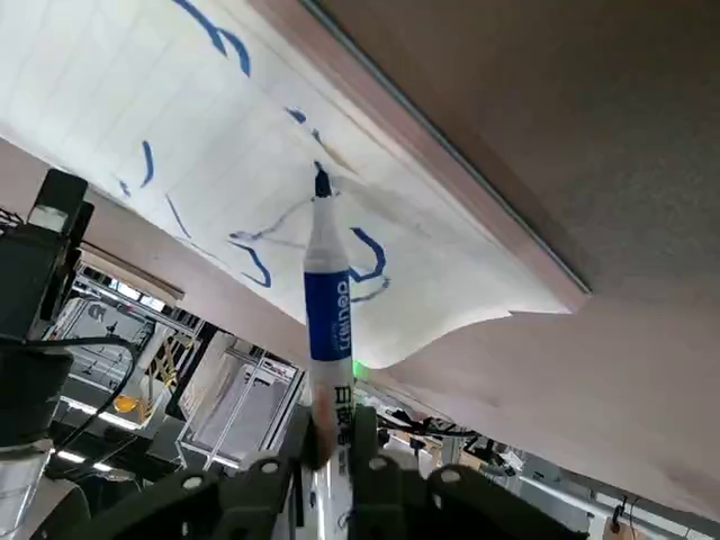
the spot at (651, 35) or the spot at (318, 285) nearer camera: spot at (651, 35)
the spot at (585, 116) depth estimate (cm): 9
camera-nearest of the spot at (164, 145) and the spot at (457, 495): spot at (457, 495)
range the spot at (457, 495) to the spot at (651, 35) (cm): 9
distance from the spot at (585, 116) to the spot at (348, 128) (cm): 5
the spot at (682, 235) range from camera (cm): 10
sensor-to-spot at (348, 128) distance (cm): 11
